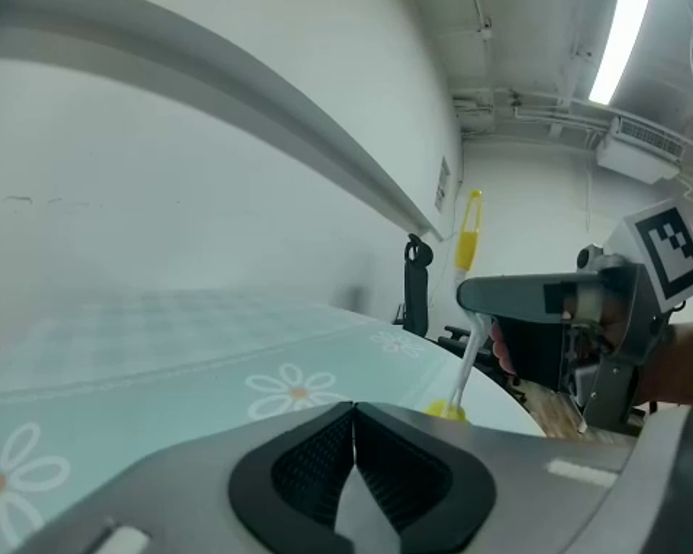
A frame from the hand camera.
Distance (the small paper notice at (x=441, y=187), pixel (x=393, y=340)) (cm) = 222.1
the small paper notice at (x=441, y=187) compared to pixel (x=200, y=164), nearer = pixel (x=200, y=164)
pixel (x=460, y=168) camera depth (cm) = 279.6
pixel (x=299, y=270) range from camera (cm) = 109.2
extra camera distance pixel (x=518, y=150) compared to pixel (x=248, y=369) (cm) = 201.9
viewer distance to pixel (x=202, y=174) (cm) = 63.0
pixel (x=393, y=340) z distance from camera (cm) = 63.9
